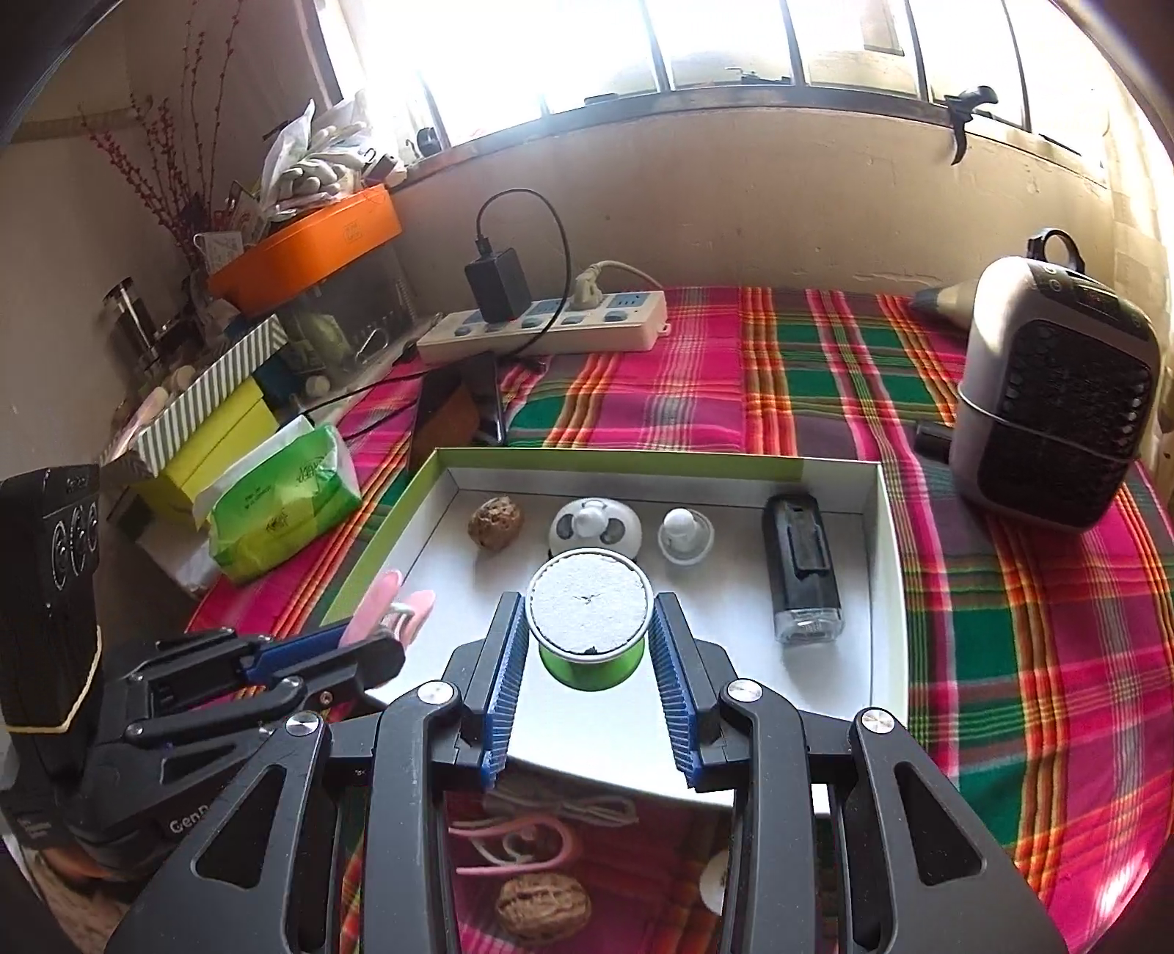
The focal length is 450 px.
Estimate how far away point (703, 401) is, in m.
0.29
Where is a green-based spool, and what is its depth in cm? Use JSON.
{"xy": [591, 624], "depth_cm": 11.1}
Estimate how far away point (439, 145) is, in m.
0.43
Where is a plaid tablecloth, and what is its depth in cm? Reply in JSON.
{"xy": [734, 366], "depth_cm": 31.4}
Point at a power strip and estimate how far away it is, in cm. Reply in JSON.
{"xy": [557, 335], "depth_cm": 37.4}
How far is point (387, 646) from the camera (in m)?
0.15
